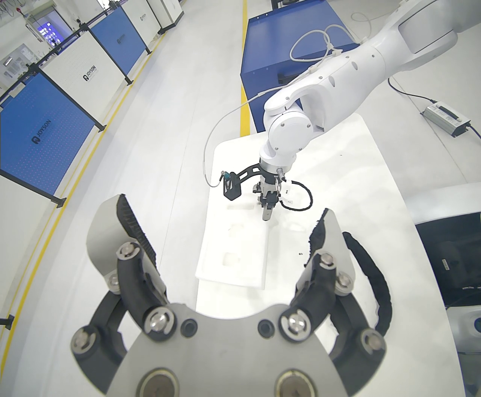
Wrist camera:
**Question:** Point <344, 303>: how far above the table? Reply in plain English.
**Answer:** It's 43.5 cm up.

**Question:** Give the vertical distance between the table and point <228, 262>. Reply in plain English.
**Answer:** It's 2.8 cm up.

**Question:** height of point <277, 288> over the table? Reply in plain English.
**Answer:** It's 0.0 cm up.

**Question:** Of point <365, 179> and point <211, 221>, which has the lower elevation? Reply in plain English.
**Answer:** It's point <365, 179>.

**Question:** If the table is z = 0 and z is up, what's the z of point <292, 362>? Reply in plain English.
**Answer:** It's 46.4 cm up.

